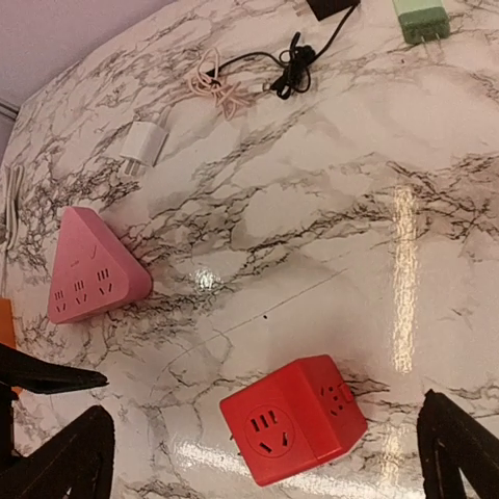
Operator: Would choosing the red socket cube at (x=297, y=418) be an error if the request was for whichever of the red socket cube at (x=297, y=418) and the green plug at (x=424, y=18) is further right in the image?
Robot: Yes
Operator: In the camera's view, which way, left or right, should the green plug at (x=424, y=18) be pushed to move it away from the gripper?
Robot: Right
Operator: Which is safer from a crop that removes the top part of the photo, the red socket cube at (x=297, y=418) or the green plug at (x=424, y=18)?
Robot: The red socket cube
